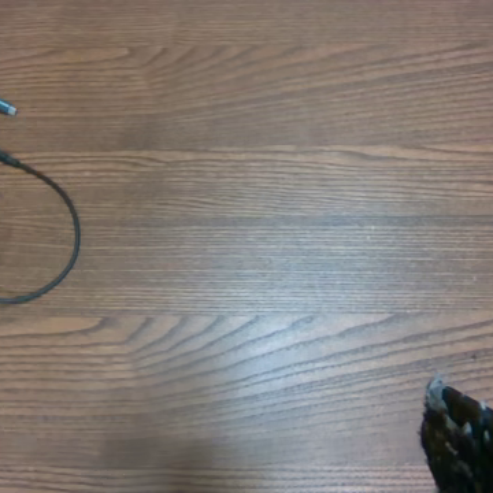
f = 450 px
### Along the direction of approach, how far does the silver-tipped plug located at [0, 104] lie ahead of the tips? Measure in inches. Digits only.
15.2

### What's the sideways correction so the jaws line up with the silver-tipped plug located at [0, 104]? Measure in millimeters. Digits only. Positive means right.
-212

